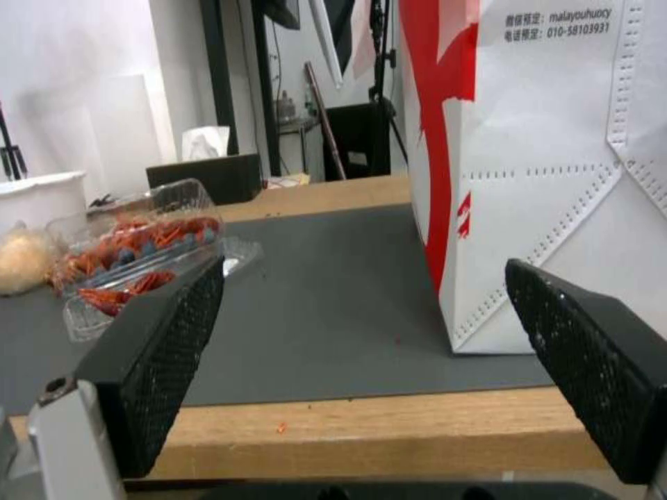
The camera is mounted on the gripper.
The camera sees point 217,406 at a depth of 23.2 centimetres.
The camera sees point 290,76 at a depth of 260.3 centimetres.
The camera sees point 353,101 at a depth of 273.4 centimetres.
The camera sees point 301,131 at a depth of 192.4 centimetres.
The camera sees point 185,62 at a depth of 90.1 centimetres.
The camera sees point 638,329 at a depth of 7.9 centimetres.
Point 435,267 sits 27.5 centimetres from the camera.
